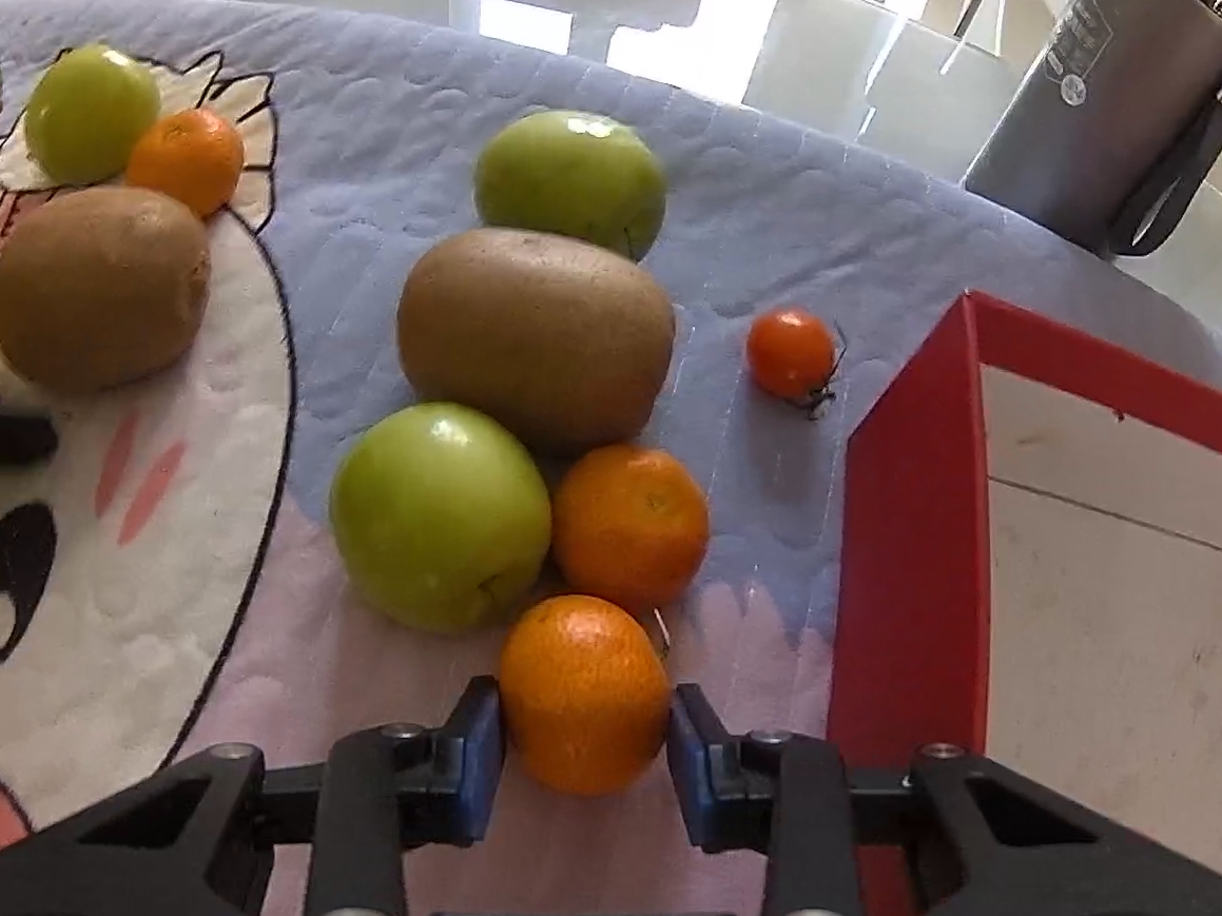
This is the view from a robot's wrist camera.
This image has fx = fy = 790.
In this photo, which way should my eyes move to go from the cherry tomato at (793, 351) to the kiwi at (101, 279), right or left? Left
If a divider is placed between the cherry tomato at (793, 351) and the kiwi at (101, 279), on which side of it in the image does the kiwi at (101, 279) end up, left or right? Left
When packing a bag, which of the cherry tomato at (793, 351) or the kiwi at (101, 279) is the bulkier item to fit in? The kiwi
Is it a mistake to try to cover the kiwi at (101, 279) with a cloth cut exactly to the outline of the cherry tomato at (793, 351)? Yes
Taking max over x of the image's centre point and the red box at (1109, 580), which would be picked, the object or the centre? The object
